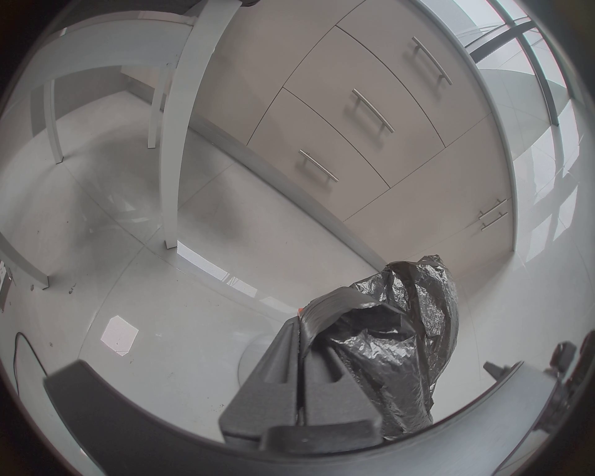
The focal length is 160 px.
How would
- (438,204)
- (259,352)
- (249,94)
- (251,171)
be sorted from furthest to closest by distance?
(251,171)
(438,204)
(249,94)
(259,352)

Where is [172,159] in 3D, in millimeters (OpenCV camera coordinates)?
(-149, -95, 152)

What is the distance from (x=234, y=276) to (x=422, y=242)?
28.84 inches

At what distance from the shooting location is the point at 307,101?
0.354m

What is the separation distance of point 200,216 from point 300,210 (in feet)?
1.329

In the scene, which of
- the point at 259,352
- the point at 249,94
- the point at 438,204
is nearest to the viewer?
the point at 259,352

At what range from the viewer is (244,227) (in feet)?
1.542

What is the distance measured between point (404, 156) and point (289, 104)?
36.6 centimetres

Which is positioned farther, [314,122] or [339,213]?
[339,213]

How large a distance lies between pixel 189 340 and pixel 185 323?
0.117ft

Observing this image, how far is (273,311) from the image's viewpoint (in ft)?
1.309

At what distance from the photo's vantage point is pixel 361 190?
51.0cm

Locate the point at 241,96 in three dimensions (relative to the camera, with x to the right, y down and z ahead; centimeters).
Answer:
(-16.5, -42.2, 36.6)

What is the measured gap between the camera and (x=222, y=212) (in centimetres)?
44.7

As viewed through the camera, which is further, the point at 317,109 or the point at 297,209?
the point at 297,209

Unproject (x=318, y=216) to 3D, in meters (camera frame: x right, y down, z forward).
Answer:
(0.095, -0.096, 0.708)

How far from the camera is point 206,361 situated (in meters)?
0.248

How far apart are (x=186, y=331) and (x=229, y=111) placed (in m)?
0.607

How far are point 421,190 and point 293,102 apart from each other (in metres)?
0.485

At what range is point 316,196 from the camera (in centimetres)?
57.1

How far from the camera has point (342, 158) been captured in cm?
45.0

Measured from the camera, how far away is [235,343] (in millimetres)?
305

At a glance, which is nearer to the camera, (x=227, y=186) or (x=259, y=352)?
(x=259, y=352)
